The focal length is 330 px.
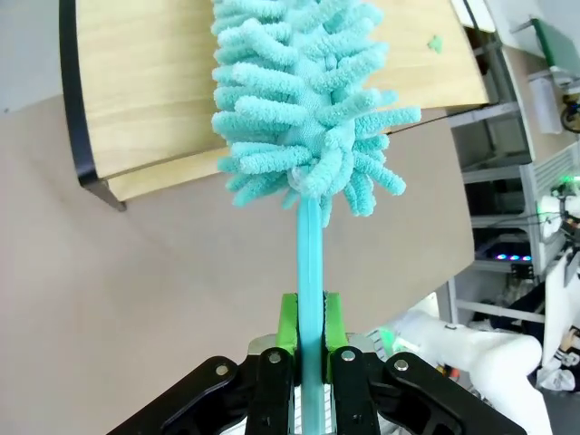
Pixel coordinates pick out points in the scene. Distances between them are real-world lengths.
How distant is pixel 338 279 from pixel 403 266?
183 mm

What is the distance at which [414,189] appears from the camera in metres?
0.730

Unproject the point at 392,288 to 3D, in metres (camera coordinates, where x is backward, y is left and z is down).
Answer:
(-0.709, -0.218, 0.122)

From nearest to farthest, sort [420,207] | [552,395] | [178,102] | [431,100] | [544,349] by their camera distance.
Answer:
[178,102]
[431,100]
[420,207]
[544,349]
[552,395]

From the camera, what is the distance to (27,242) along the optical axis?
1.256 feet

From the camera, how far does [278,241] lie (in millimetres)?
579

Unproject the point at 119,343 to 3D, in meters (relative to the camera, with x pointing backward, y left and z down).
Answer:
(-0.455, 0.285, 0.174)

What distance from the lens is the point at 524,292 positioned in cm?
247.2

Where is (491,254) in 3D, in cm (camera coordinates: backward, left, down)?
(-204.9, -139.0, 14.0)

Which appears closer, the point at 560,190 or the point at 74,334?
the point at 74,334

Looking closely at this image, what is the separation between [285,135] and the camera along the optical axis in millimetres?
113

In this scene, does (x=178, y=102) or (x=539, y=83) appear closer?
(x=178, y=102)

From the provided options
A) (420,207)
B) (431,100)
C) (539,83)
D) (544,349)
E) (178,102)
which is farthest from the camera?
(544,349)

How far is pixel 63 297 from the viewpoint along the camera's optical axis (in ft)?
1.355

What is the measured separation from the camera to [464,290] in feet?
7.493

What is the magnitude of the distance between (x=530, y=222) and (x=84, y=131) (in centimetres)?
194.6

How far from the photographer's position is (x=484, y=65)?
2.301 m

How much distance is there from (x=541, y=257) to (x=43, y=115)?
2122 mm

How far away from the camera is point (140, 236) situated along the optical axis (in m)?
0.470

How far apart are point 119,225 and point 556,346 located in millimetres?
2451

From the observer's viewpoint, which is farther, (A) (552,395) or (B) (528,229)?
(A) (552,395)

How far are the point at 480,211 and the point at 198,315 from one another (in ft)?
7.311

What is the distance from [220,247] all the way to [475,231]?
2123 millimetres
